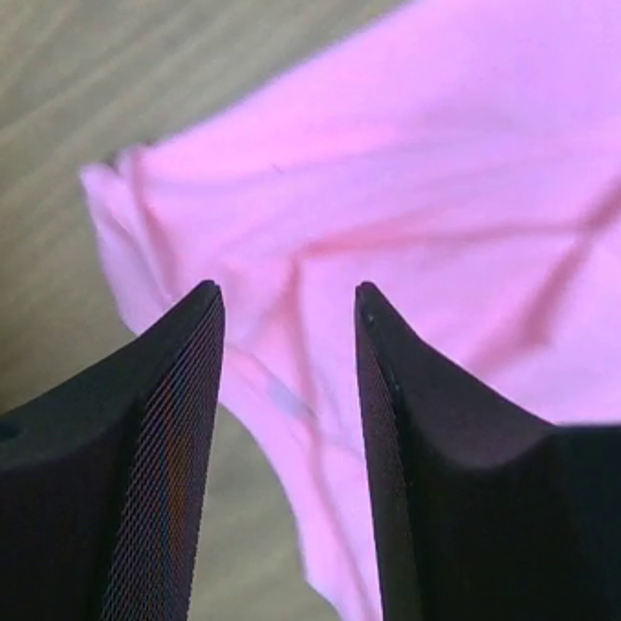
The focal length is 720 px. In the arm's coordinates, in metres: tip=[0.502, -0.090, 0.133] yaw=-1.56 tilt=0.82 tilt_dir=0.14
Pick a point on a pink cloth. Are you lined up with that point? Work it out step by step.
Pink cloth: pixel (605, 158)
Going straight down, the gripper lands at: (341, 230)
Error right in the picture ~ 0.092 m
Error up in the picture ~ 0.026 m
Picture right, in the arm's axes = (cos(yaw), sin(yaw)) = (cos(-1.56), sin(-1.56)) = (0.011, -1.000)
Picture up, in the arm's axes = (-sin(yaw), cos(yaw)) = (1.000, 0.011)
Move = error right * picture right + error up * picture up = 0.092 * (0.011, -1.000) + 0.026 * (1.000, 0.011) = (0.027, -0.092) m
Goal = tip + move = (0.502, -0.090) + (0.027, -0.092) = (0.529, -0.182) m
Length of the move = sqrt(0.027**2 + (-0.092)**2) = 0.096 m
Lined up (within 0.02 m)? 0.096 >= 0.02, so no
